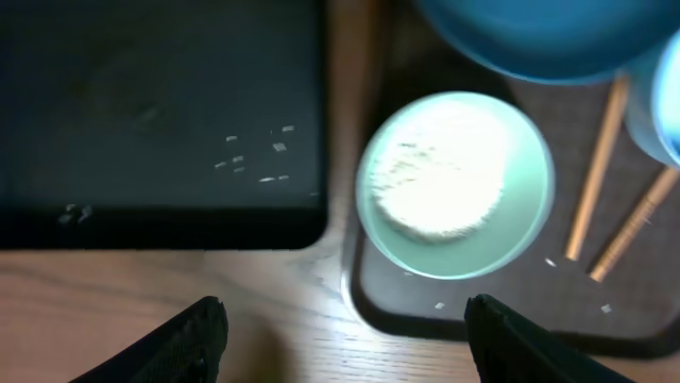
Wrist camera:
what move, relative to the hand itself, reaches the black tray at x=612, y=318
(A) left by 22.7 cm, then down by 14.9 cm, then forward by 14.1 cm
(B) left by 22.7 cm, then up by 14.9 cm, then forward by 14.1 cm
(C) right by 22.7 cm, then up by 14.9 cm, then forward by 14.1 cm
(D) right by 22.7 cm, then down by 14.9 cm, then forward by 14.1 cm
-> (D) right by 22.7 cm, then down by 14.9 cm, then forward by 14.1 cm
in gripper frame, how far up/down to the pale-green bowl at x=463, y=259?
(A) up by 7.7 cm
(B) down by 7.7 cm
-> (B) down by 7.7 cm
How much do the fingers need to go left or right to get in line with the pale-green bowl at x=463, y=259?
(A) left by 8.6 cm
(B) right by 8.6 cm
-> (B) right by 8.6 cm
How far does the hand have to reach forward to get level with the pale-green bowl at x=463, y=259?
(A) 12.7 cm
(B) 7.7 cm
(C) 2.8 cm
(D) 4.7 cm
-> (A) 12.7 cm
